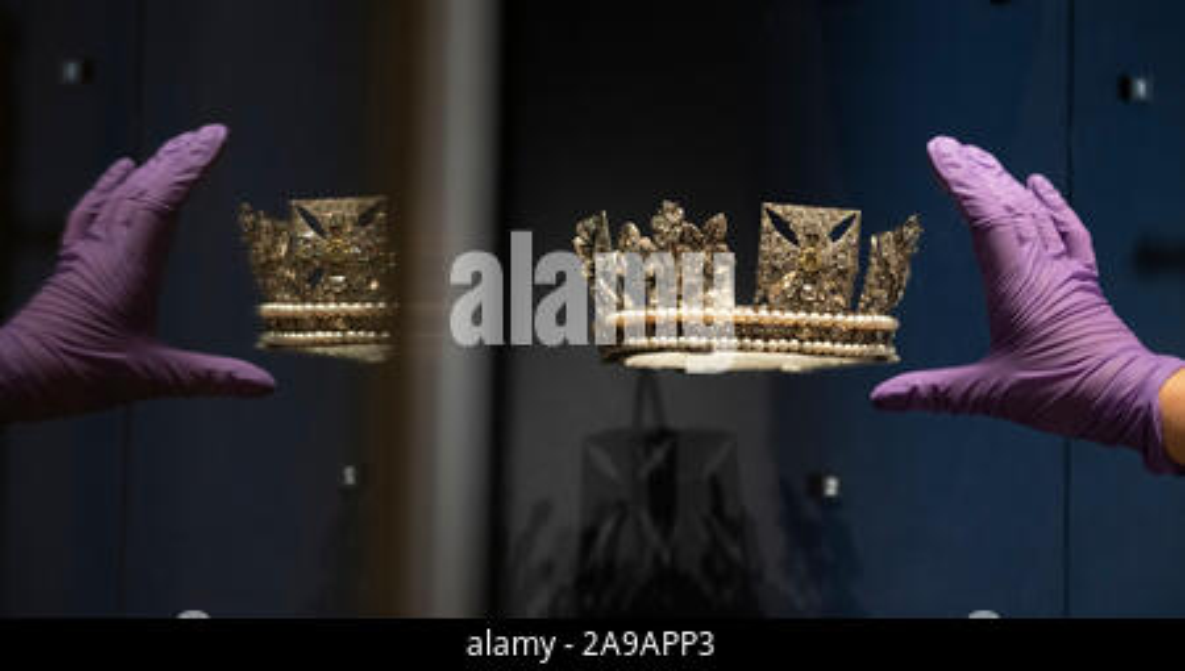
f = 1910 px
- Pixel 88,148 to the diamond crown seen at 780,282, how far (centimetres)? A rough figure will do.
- 40 cm.
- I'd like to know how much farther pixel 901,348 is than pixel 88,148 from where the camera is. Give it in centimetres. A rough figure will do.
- 20 cm.
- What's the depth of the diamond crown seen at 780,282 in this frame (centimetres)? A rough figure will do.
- 109 cm.
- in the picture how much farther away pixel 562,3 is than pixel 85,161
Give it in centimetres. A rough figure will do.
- 21 cm.
